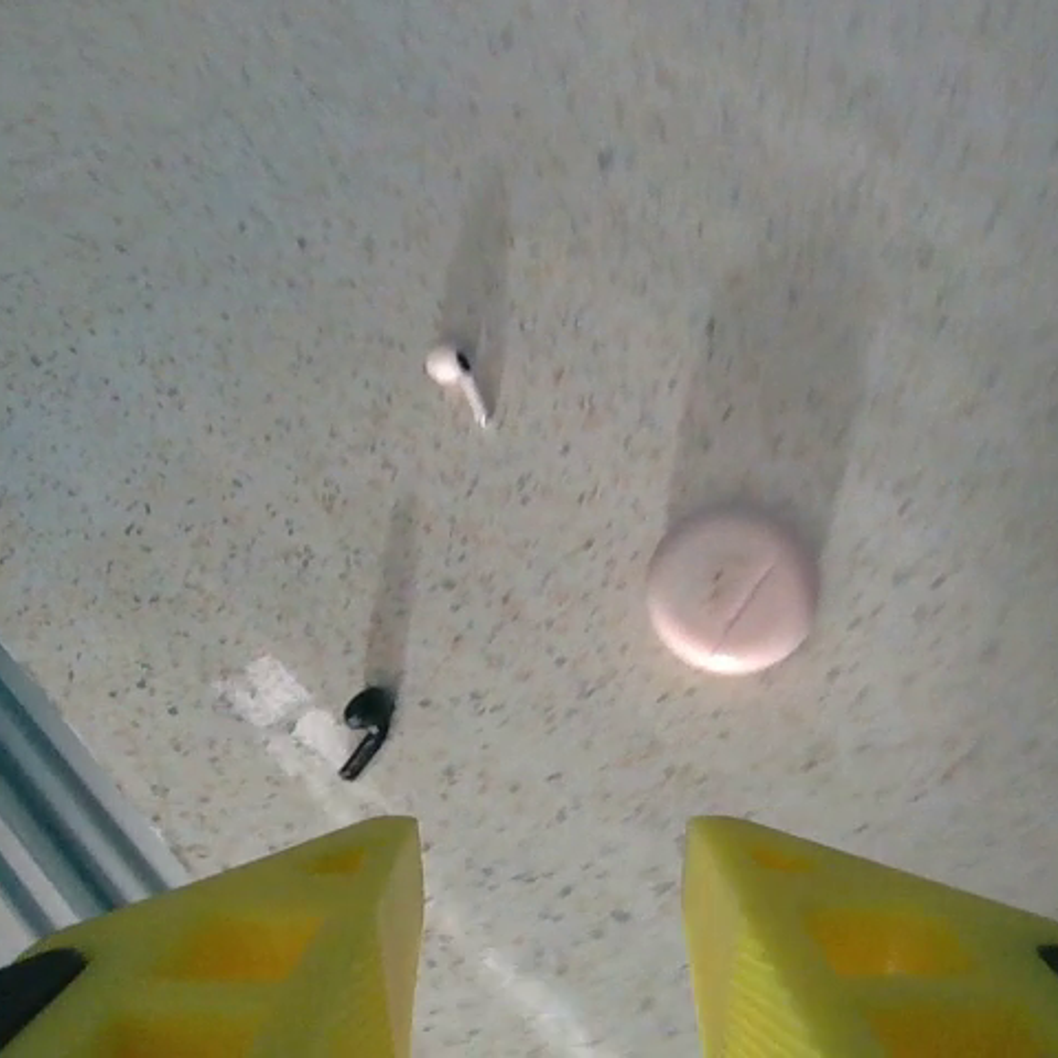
Input: To place the pink round disc @ 728,574 at the black earbud @ 371,706, which direction across the image would it travel, left or right?
Output: left
Input: Is the width of the pink round disc @ 728,574 too great for fingers that open to 1 inch? Answer yes or no.
Output: Yes.
